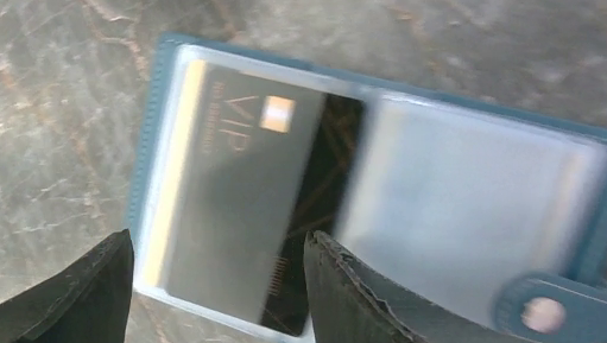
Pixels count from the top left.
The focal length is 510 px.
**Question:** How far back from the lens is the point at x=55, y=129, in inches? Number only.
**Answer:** 8.3

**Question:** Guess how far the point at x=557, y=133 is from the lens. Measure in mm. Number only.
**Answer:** 159

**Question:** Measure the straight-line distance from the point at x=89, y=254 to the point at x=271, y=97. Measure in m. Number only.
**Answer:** 0.079

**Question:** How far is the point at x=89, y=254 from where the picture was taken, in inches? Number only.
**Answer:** 4.6

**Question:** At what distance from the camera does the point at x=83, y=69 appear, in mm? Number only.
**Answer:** 204

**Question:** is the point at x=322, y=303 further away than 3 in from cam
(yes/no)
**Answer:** yes

